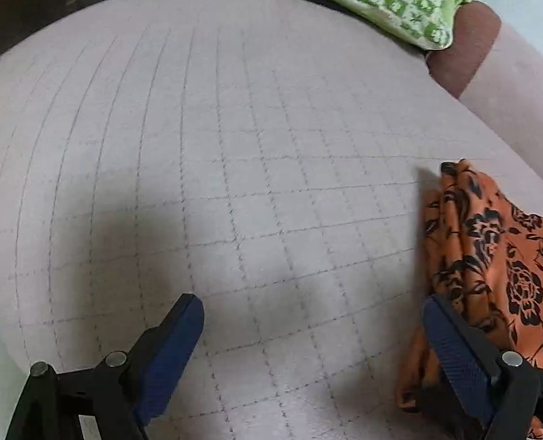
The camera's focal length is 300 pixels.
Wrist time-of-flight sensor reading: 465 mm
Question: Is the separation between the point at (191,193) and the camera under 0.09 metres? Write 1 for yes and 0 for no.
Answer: 0

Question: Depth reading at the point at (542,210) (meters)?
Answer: 0.381

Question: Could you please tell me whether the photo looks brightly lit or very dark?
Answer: Brightly lit

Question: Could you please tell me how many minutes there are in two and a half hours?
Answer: 150 minutes

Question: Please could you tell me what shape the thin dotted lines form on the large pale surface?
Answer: Squares, like a grid

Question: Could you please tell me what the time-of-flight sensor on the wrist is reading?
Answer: The wrist time-of-flight sensor reads 465 mm.

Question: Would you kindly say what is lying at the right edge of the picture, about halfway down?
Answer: Orange cloth with dark floral pattern

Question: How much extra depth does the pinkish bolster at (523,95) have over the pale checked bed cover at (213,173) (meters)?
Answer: 0.219

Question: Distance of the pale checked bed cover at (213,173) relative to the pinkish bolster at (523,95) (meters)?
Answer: 0.662

